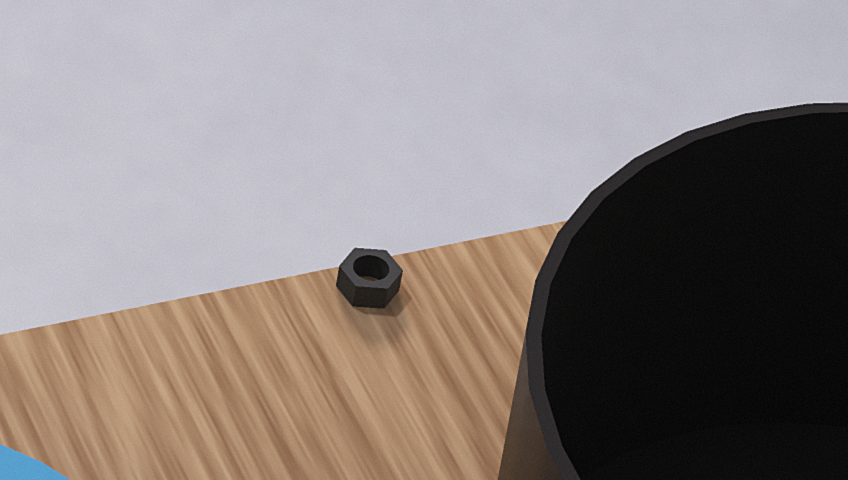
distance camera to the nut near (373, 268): 75.3 cm.
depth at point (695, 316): 70.0 cm.
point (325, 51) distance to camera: 178.7 cm.
